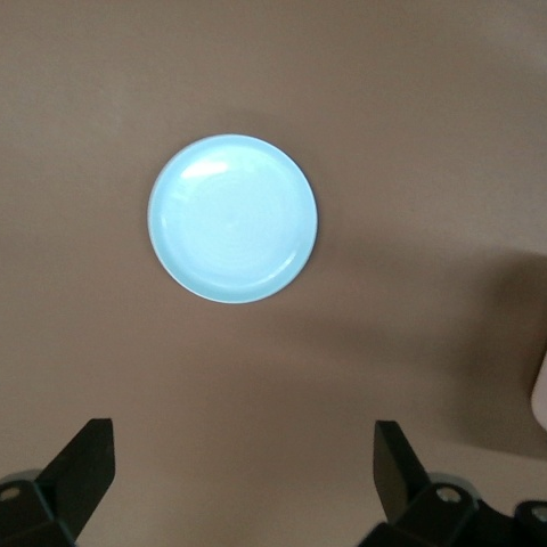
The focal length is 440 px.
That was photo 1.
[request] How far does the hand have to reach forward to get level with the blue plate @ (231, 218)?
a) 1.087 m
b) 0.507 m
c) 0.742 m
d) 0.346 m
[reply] d
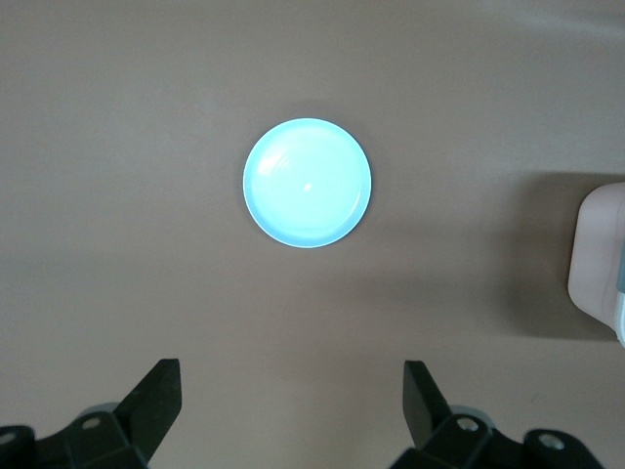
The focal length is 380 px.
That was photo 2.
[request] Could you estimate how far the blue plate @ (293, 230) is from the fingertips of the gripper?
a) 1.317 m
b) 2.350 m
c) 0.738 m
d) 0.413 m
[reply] d
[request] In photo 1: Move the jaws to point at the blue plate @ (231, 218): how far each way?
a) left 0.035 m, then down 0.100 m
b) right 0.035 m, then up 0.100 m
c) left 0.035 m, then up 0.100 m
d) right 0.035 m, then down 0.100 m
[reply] c
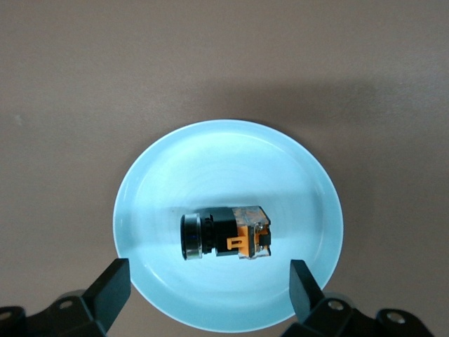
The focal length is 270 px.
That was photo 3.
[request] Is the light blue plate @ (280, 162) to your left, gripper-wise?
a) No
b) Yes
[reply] a
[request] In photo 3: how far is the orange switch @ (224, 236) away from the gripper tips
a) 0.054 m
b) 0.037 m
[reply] b
